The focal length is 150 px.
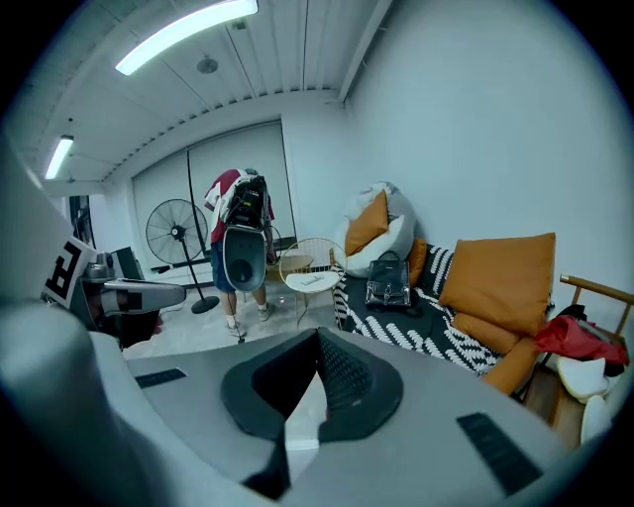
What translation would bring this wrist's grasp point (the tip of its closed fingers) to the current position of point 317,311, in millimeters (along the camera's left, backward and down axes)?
(2, -1337, 528)

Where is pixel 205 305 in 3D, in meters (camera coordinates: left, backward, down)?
(1.479, -1.637, 0.683)

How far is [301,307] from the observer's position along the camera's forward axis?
1.523 metres

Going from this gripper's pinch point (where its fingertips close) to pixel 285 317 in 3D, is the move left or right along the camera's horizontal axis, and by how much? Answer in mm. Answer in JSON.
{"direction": "left", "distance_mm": 316}

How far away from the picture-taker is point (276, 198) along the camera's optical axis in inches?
83.24

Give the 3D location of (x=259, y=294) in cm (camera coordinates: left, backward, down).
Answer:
(56.9, -135.5, 39.4)

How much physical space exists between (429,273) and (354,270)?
0.549m

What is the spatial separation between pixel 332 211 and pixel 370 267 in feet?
4.662

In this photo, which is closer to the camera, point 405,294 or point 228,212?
point 405,294

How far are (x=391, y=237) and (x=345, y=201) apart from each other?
1381 millimetres

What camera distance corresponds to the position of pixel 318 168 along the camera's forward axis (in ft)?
6.374

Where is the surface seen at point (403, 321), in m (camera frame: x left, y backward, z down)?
(-0.426, -0.654, 0.340)

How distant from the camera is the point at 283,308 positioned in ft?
5.043

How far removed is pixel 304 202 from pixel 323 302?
1366 millimetres

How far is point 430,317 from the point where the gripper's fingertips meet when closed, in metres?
0.827

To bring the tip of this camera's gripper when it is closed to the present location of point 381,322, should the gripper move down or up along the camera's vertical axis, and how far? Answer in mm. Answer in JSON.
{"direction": "down", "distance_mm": 298}

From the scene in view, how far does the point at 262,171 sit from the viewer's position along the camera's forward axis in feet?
6.533

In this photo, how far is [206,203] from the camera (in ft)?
3.377

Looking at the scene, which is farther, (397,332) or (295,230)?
(295,230)

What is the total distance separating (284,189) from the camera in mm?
2094

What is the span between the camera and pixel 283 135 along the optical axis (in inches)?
69.72

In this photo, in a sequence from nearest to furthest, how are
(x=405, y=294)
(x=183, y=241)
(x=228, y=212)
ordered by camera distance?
(x=405, y=294) → (x=228, y=212) → (x=183, y=241)

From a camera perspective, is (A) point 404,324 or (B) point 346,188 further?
(B) point 346,188

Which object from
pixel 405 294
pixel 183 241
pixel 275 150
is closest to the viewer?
pixel 405 294

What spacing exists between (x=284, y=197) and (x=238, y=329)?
1.808 meters

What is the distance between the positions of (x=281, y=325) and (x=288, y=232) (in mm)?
1394

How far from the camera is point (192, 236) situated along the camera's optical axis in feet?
4.809
